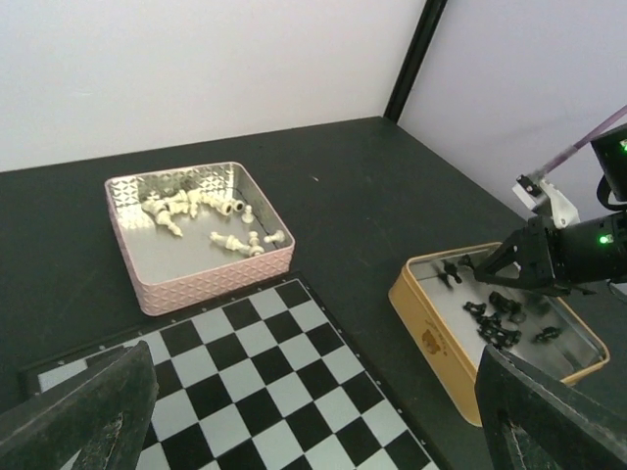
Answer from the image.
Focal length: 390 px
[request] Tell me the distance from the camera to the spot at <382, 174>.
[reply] About 68.5 cm
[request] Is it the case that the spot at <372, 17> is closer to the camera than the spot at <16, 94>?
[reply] No
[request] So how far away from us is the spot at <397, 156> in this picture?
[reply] About 75.0 cm
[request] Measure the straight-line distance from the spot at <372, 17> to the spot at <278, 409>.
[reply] About 68.1 cm
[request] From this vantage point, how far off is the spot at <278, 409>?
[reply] About 33.3 cm
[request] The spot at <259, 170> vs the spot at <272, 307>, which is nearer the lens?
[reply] The spot at <272, 307>
